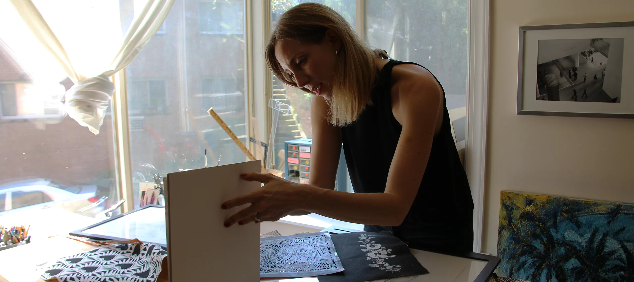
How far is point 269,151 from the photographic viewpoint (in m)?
2.88

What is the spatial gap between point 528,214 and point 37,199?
7.91 ft

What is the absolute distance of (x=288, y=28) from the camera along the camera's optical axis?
112 centimetres

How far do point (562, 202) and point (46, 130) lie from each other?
2516mm

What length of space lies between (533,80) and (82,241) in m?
2.10

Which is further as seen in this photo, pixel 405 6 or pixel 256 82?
pixel 256 82

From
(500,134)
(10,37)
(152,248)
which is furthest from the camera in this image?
(500,134)

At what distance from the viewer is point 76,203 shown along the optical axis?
6.87 feet

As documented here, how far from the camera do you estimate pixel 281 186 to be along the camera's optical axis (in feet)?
2.92

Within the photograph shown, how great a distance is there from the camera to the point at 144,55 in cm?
241

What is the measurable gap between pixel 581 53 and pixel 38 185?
267 centimetres

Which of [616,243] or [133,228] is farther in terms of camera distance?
[616,243]

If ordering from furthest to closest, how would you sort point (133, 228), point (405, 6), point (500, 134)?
point (405, 6) > point (500, 134) > point (133, 228)

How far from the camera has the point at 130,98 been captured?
2.32 meters

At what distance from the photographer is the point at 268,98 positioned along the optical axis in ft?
10.6

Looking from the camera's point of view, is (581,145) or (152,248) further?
(581,145)

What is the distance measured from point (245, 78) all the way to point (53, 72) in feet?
4.85

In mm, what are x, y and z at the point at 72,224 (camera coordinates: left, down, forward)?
(1143, 391, 1894)

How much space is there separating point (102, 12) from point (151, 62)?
1.45ft

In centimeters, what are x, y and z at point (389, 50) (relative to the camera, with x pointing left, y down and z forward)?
(-48, -59, 267)

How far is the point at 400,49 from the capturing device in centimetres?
262

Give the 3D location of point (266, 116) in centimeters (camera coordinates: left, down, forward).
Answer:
(41, -20, 325)

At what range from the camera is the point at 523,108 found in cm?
210
